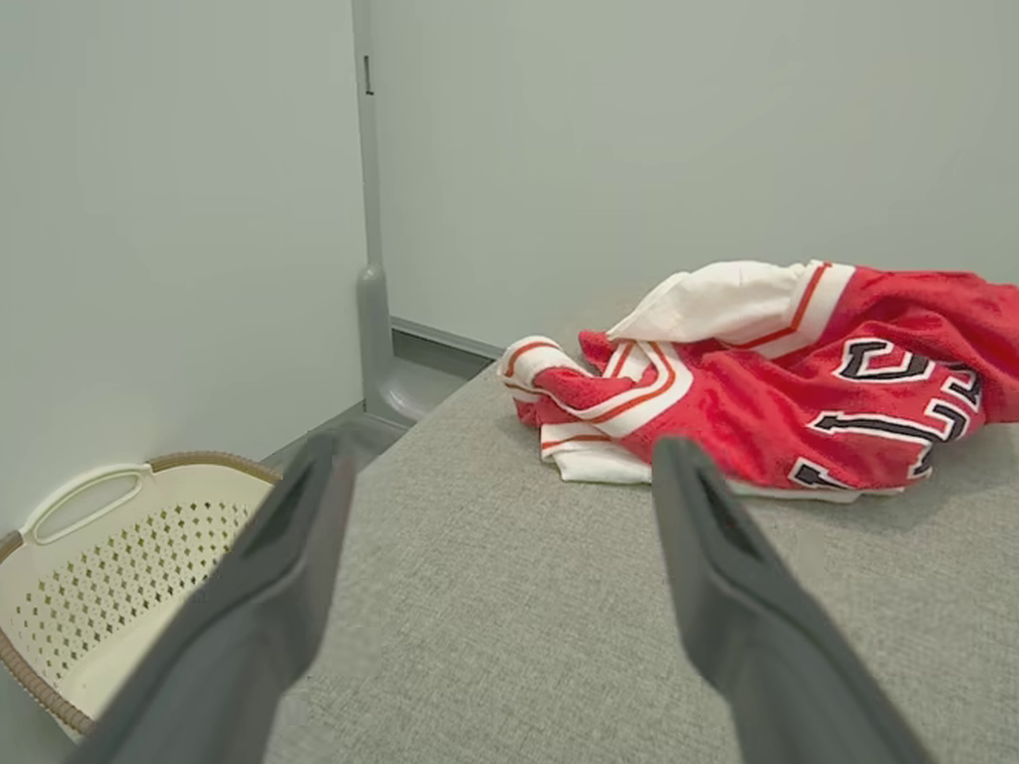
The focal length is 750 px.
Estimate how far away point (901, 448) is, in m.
0.282
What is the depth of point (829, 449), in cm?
29.9
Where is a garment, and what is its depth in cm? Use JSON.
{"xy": [824, 368], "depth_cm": 31.3}
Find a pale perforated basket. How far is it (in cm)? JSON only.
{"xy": [80, 591], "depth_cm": 62.2}
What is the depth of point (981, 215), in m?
0.701
